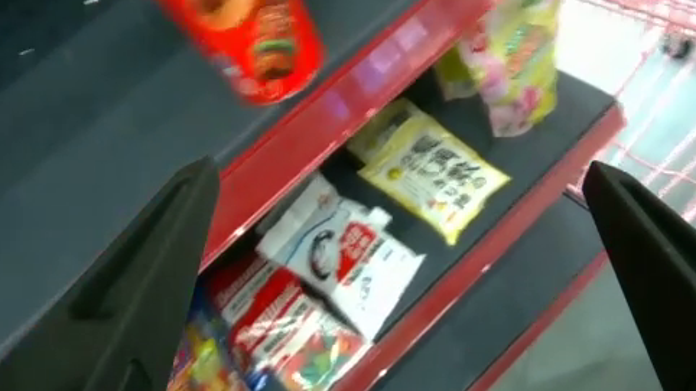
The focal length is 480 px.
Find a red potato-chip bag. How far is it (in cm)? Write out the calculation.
Position in the image: (290, 341)
Opposite edges: (242, 364), (306, 296)
Span in pixels = sqrt((306 - 242)**2 + (364 - 296)**2) = 93 px
Real span ~ 13.8 cm
Distance = focal length * real span / span in pixels = 480 * 13.8 / 93 = 71.2 cm
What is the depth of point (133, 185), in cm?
32.2
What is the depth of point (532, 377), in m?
1.018
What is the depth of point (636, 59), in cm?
127.6
